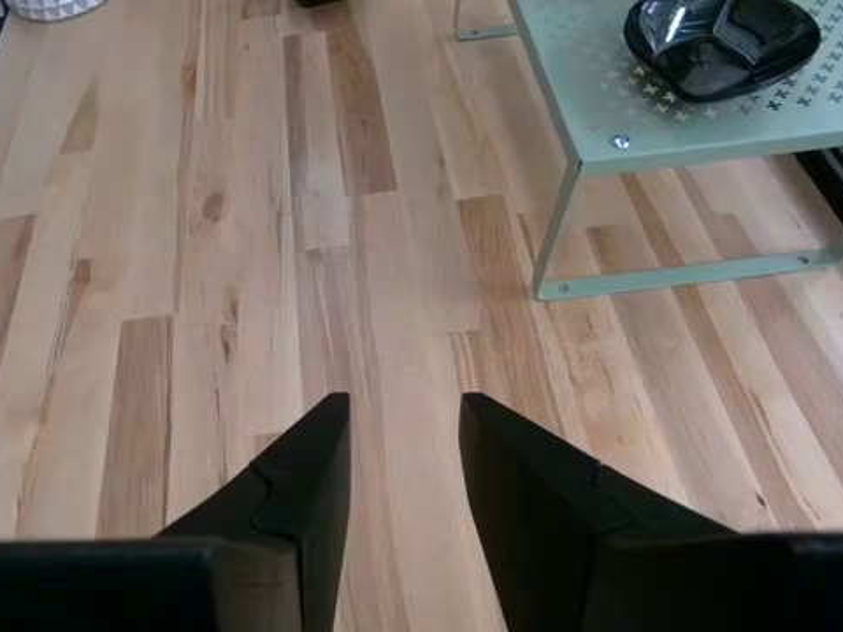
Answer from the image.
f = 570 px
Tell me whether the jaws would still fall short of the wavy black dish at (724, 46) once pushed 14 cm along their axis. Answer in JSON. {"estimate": true}
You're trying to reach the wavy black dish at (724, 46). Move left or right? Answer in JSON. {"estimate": "right"}
